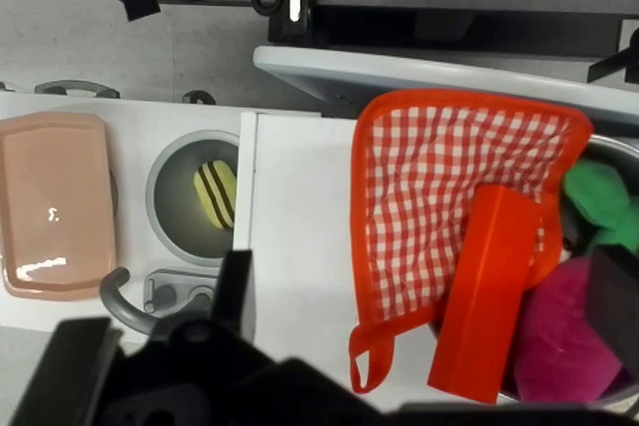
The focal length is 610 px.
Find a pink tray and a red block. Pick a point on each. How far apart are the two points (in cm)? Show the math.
Pink tray: at (55, 215), depth ≈ 75.1 cm
Red block: at (485, 291), depth ≈ 26.3 cm
Difference in the image plane ≈ 39.0 cm
Depth difference = 75.1 - 26.3 = 48.8 cm
Straight-line distance = √(difference in the image plane² + depth difference²) = √(39.0² + 48.8²) = 62.5 cm
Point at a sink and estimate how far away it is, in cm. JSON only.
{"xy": [169, 210], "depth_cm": 75.9}
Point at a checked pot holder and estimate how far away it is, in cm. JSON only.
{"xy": [423, 199], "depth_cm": 27.1}
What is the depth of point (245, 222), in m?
0.35
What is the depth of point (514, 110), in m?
0.25
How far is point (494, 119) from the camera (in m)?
0.26
